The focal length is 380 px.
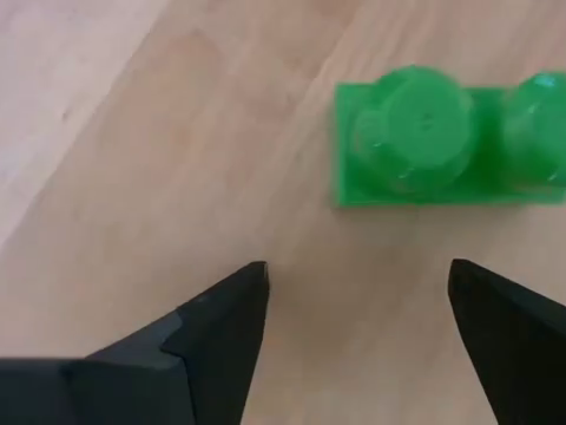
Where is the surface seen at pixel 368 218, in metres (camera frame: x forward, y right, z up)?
(0.110, 0.025, -0.002)

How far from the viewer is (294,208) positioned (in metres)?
0.11

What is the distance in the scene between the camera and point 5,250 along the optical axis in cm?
11.0

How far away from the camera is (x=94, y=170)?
0.11 metres

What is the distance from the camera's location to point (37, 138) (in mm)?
112

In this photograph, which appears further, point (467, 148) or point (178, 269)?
point (178, 269)

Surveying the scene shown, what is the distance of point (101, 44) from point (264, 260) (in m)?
0.08

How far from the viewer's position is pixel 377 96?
7.9 centimetres

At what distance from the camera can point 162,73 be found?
0.368ft

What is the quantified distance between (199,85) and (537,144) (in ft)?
0.29

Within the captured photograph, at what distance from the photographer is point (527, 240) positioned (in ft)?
0.36

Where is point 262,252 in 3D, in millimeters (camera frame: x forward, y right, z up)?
(110, -5, -11)

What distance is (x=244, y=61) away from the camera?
11.2 centimetres

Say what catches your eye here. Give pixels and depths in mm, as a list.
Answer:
- green block (455, 139): 74 mm

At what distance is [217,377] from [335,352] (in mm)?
47

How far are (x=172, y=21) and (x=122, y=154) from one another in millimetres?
40

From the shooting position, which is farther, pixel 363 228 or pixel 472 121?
pixel 363 228
